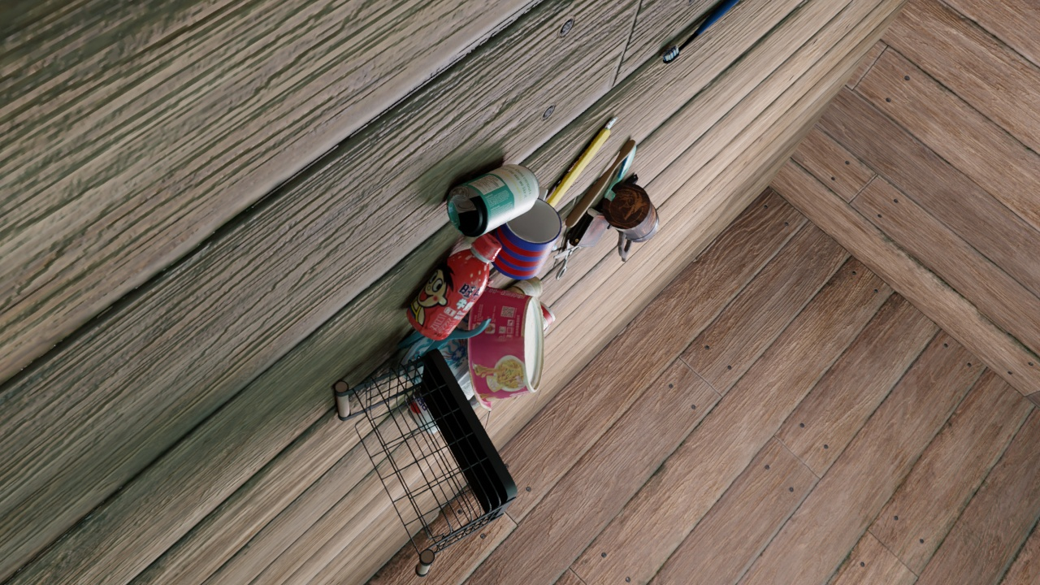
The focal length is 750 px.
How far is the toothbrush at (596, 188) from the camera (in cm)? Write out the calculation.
Opposite edges: (635, 142), (566, 228)
Actual span across the line of sight: about 16.9 cm
Span in the image = sqrt((635 - 566)^2 + (228 - 142)^2) = 110 px
Depth = focal length * actual span / span in the image = 750 * 16.9 / 110 = 115.2 cm
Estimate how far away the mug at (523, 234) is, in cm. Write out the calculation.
Opposite edges: (494, 268), (561, 219)
Actual span across the line of sight: about 10.4 cm
Span in the image = sqrt((561 - 494)^2 + (268 - 219)^2) = 83 px
Depth = focal length * actual span / span in the image = 750 * 10.4 / 83 = 94.0 cm
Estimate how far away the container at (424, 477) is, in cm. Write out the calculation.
Opposite edges: (384, 364), (467, 534)
Actual span across the line of sight: about 23.7 cm
Span in the image = sqrt((467 - 384)^2 + (534 - 364)^2) = 189 px
Depth = focal length * actual span / span in the image = 750 * 23.7 / 189 = 94.0 cm
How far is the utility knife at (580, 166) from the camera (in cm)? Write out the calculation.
Opposite edges: (615, 116), (548, 204)
Actual span across the line of sight: about 14.7 cm
Span in the image = sqrt((615 - 548)^2 + (204 - 116)^2) = 111 px
Depth = focal length * actual span / span in the image = 750 * 14.7 / 111 = 99.3 cm
